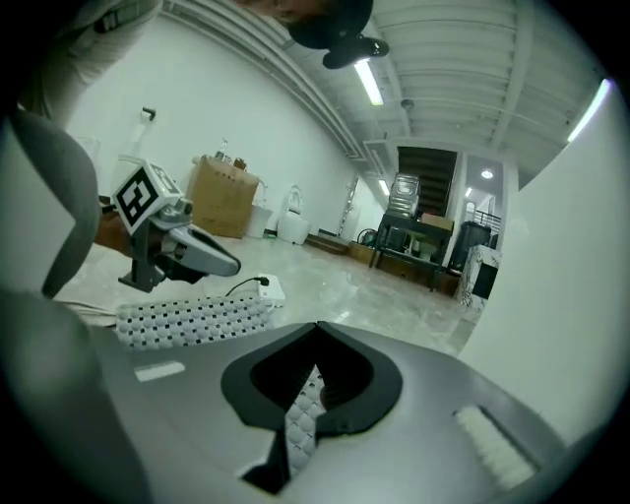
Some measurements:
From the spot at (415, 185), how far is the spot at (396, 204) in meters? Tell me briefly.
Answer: Approximately 0.51 meters.
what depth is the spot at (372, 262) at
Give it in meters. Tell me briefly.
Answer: I'd say 2.09 meters.
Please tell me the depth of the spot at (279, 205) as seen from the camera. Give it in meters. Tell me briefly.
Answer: Its depth is about 2.42 meters.
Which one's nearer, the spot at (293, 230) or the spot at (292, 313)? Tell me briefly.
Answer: The spot at (292, 313) is closest.
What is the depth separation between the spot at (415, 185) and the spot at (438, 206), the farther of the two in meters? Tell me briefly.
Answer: Around 0.48 meters, I think.
